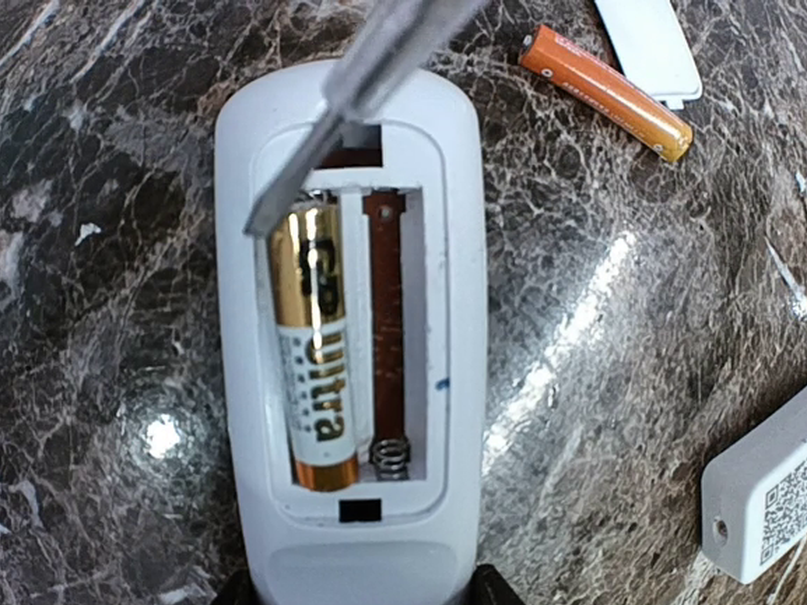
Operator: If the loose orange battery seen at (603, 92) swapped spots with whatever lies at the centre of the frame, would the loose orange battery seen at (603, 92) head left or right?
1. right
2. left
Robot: 2
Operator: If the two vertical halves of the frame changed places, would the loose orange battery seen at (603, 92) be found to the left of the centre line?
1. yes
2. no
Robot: 1
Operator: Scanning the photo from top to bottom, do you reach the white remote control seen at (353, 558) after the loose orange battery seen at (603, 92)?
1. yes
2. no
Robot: 1
